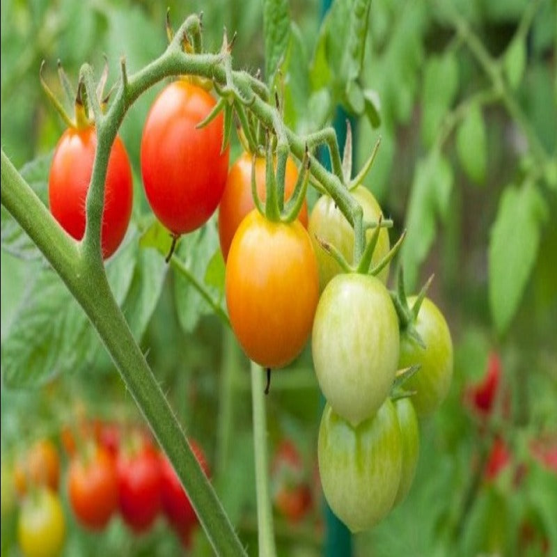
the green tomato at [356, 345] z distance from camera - 19.2 inches
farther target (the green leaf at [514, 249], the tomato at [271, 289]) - The green leaf
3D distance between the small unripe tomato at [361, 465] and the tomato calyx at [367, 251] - 2.4 inches
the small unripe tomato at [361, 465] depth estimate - 19.9 inches
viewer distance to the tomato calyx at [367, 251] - 19.4 inches
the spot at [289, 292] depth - 19.7 inches
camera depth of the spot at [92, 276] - 20.7 inches
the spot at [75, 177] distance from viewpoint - 21.6 inches
